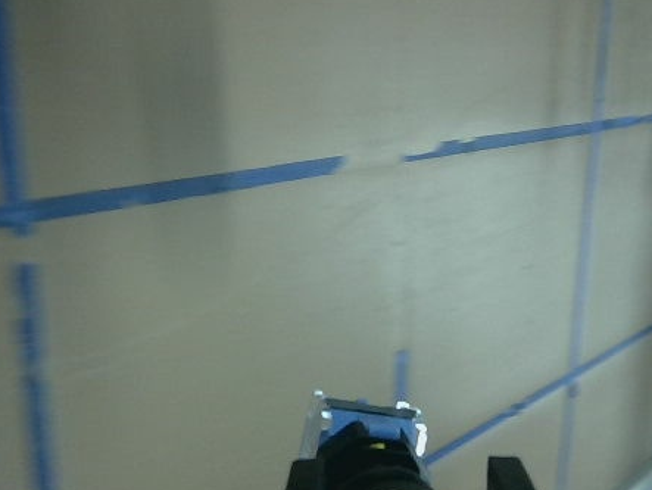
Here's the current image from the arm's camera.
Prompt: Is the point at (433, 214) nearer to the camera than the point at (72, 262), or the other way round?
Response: point at (72, 262)

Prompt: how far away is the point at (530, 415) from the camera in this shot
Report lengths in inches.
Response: 24

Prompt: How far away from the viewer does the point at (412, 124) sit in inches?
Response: 18

